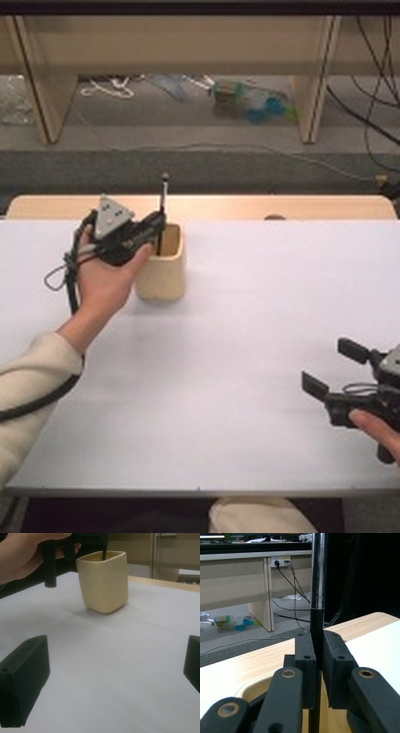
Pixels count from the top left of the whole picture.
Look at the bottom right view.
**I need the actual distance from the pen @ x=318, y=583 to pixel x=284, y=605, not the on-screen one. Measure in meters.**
2.032 metres

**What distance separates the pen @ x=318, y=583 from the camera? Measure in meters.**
0.097 metres

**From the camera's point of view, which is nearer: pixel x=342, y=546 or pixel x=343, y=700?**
pixel x=343, y=700

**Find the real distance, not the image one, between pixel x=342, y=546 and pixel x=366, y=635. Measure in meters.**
0.962 metres

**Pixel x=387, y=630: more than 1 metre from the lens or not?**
no

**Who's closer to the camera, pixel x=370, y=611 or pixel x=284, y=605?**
pixel x=370, y=611

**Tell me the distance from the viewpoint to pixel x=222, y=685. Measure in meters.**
0.294 metres

